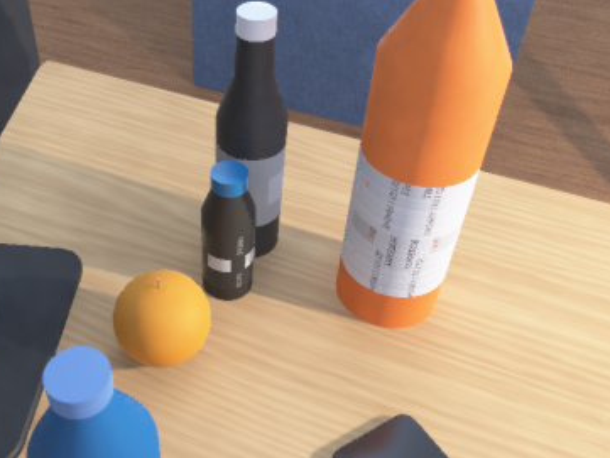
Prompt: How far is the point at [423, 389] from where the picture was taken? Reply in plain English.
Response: The point at [423, 389] sits about 56.5 cm away.

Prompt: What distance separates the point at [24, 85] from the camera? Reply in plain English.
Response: Roughly 64.7 cm from the viewpoint.

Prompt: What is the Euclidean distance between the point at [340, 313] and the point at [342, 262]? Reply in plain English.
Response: The distance is about 4.5 cm.

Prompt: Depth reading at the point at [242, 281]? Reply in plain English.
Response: Around 60.0 cm.

